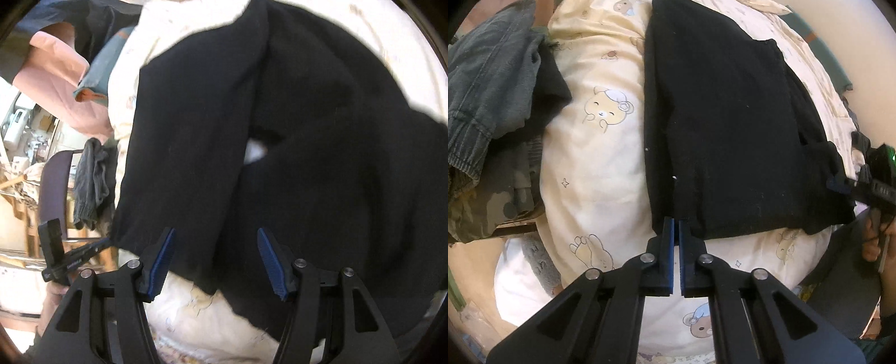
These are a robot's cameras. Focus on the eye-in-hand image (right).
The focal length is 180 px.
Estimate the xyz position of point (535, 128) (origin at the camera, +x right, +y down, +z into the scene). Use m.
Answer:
(-0.153, -0.059, 0.147)

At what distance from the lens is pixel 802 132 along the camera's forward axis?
0.306 meters

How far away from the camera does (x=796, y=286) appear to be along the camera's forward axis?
22.4 centimetres

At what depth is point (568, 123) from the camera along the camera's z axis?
0.160 m

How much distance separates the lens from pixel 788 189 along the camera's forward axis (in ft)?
0.767

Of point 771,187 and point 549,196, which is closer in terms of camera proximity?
point 549,196

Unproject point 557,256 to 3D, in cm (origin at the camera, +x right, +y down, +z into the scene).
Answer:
(-12.5, 8.1, 15.1)

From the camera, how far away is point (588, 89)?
16.7 centimetres

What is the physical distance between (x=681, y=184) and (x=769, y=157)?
152 mm

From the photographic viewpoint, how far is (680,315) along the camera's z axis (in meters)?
0.150

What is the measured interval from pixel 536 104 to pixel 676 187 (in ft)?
0.586

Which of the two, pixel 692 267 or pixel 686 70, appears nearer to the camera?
pixel 692 267

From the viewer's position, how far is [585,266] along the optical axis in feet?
0.467

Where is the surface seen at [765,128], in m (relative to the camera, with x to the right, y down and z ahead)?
(0.143, -0.081, 0.236)

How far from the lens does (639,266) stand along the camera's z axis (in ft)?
0.244

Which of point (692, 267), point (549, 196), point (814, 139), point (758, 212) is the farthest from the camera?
point (814, 139)

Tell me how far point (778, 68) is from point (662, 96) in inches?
14.35

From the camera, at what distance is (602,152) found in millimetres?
162

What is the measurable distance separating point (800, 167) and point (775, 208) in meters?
0.114

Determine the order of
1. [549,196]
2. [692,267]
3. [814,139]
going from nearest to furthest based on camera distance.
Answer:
[692,267]
[549,196]
[814,139]

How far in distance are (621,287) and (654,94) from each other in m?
0.191

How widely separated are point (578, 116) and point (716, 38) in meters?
0.285

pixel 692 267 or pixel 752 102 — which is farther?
pixel 752 102
